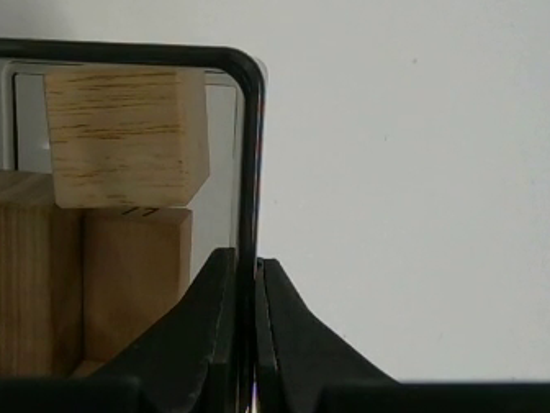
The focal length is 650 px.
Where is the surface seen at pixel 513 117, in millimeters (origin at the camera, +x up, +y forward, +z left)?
(58, 417, -153)

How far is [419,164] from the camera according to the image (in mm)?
363

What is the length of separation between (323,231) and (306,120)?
5.7 cm

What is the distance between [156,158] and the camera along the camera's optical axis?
0.116 meters

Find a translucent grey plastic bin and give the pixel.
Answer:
(28,46)

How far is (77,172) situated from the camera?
11.7cm

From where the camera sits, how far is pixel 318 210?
1.043 ft

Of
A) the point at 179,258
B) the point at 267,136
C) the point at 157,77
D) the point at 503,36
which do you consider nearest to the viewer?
the point at 157,77

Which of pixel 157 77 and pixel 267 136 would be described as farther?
pixel 267 136

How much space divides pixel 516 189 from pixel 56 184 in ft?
1.217

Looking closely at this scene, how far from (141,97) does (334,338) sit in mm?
54

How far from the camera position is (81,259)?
137 millimetres

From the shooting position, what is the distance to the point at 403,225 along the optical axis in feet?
1.188

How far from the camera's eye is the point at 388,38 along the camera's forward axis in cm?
33.3

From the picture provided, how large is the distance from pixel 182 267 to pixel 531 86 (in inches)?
13.99

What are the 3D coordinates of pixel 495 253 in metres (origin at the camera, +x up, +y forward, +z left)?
(-0.030, 0.425, -0.143)

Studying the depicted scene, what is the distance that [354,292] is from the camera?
34.4 cm

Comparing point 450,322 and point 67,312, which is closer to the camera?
point 67,312
